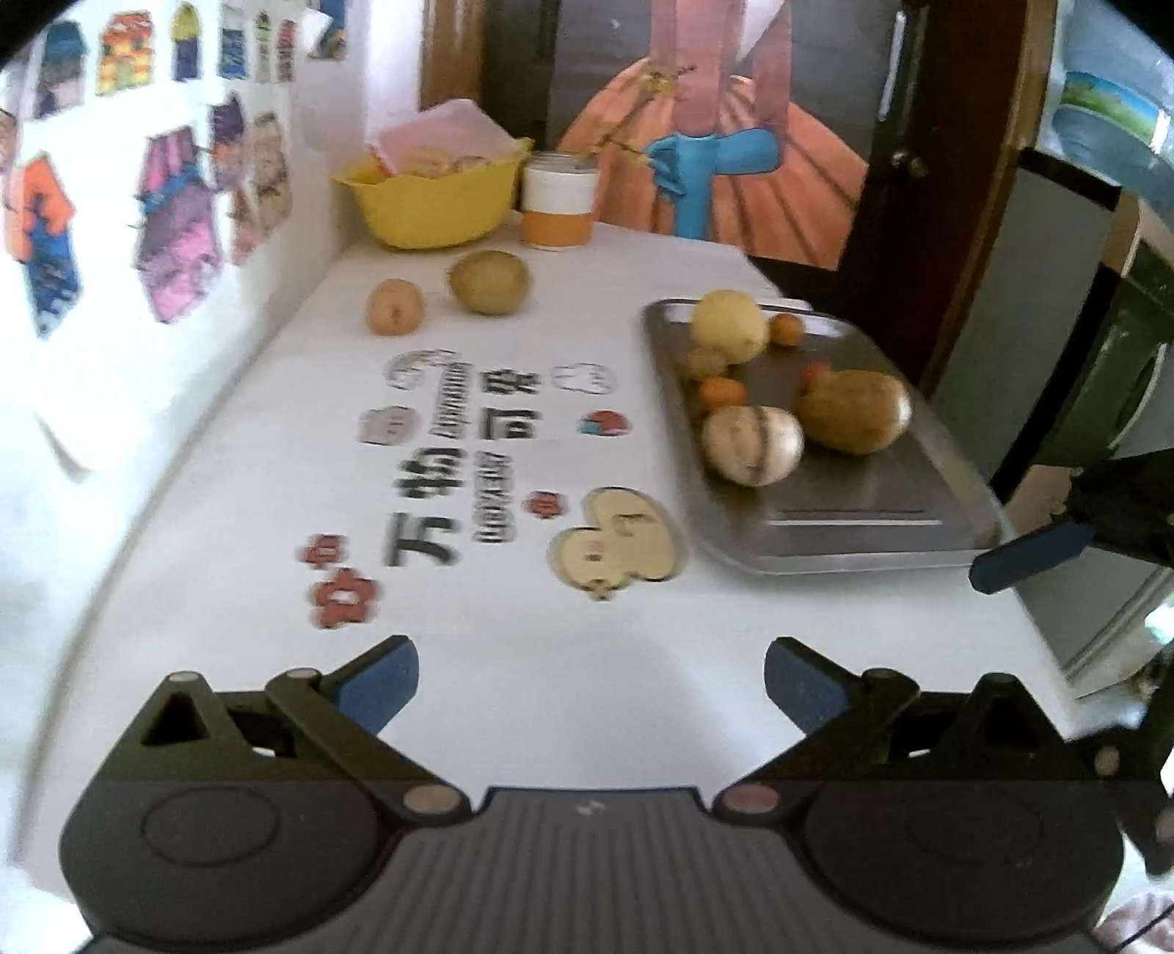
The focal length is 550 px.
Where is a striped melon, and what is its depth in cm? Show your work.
Location: (748, 444)
Edges: (752, 406), (752, 487)
Apparent size = 487 − 406 = 81 px
Actual size ≈ 4.2 cm
Depth = focal length × actual size ÷ apparent size = 550 × 4.2 ÷ 81 = 28.5 cm
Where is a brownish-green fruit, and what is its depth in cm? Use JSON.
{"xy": [855, 410], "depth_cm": 28.8}
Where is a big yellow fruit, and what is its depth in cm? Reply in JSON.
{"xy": [730, 327], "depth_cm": 35.7}
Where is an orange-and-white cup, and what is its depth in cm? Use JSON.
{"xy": [558, 202], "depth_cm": 50.5}
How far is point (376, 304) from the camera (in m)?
0.360
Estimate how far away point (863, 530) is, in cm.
26.8
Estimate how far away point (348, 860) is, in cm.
4.5
